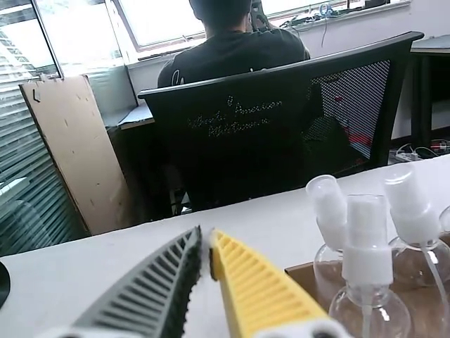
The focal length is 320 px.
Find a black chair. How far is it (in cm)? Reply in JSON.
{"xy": [281, 134], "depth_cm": 59.9}
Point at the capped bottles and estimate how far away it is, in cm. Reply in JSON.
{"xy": [369, 282], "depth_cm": 16.0}
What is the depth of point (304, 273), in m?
0.26
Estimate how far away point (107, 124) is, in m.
1.49
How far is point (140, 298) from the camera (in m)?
0.09
